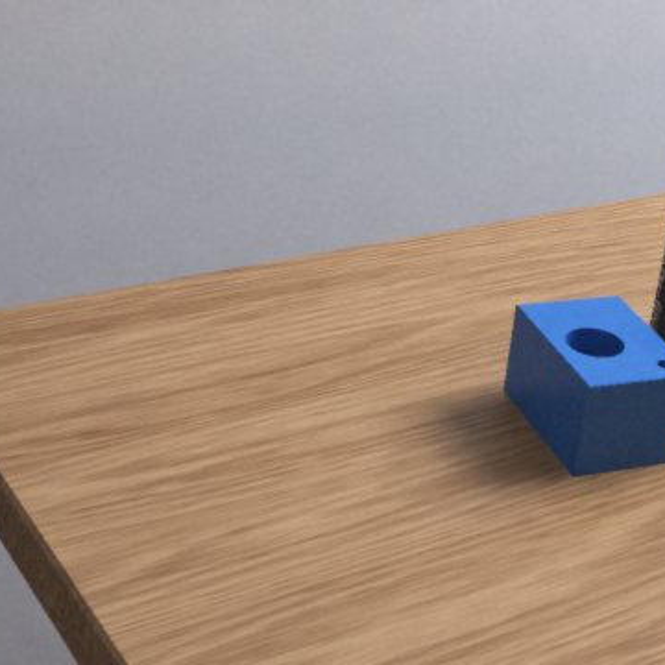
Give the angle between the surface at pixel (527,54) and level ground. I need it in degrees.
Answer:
about 90 degrees
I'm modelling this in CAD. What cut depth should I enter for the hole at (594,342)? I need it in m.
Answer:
about 0.011 m
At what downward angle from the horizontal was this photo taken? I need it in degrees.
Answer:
about 29 degrees
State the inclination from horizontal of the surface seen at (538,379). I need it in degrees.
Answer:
about 90 degrees
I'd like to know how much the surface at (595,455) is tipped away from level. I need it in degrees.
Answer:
about 90 degrees
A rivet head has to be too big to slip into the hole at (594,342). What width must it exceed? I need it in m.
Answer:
about 0.025 m
